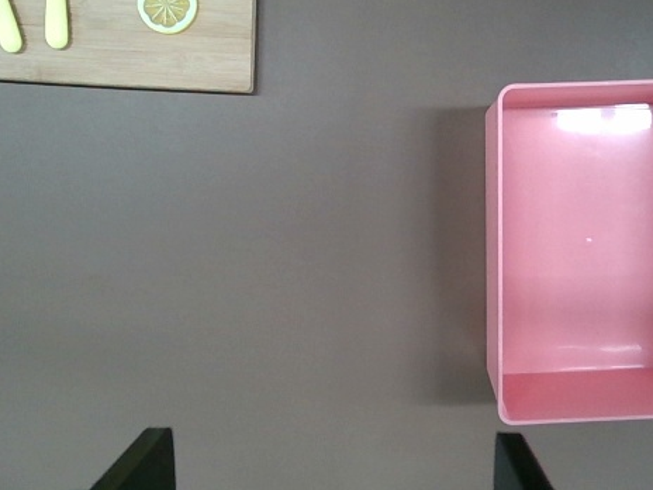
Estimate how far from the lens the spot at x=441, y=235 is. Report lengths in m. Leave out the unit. 0.589
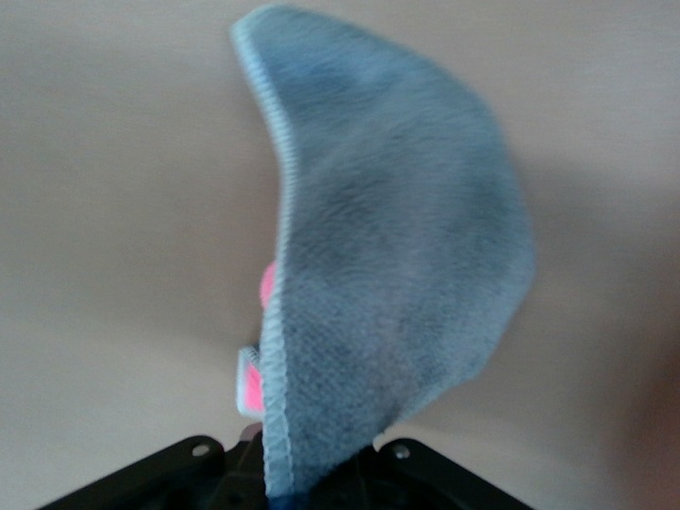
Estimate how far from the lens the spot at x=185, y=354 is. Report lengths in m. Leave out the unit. 0.219
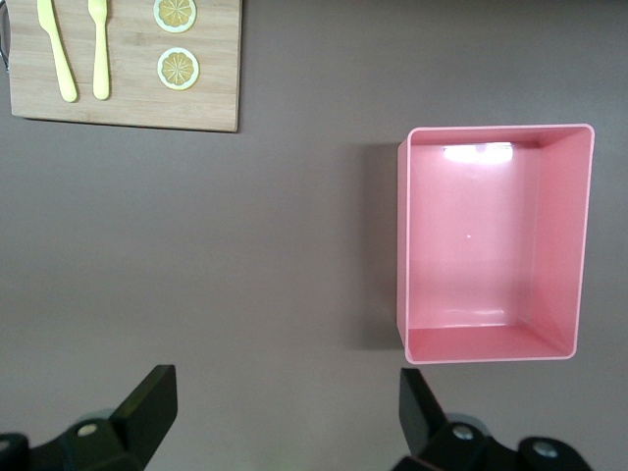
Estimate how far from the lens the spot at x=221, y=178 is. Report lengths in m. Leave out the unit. 0.587
